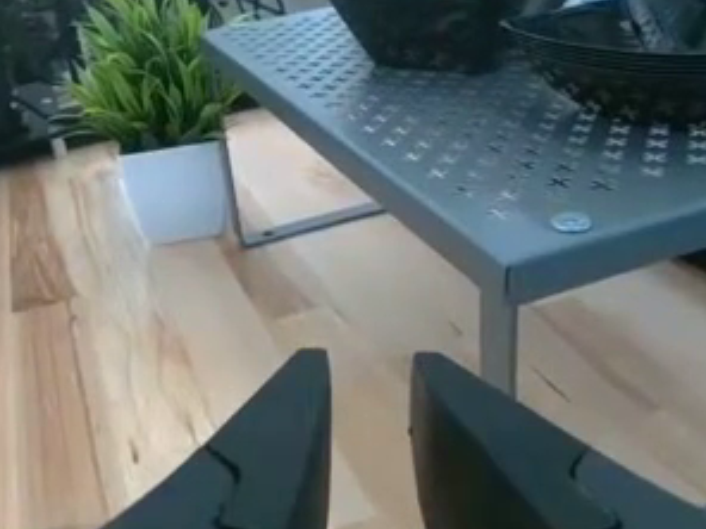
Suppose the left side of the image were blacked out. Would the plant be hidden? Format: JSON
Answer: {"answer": "yes"}
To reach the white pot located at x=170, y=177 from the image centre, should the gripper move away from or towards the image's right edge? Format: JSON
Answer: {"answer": "away from"}
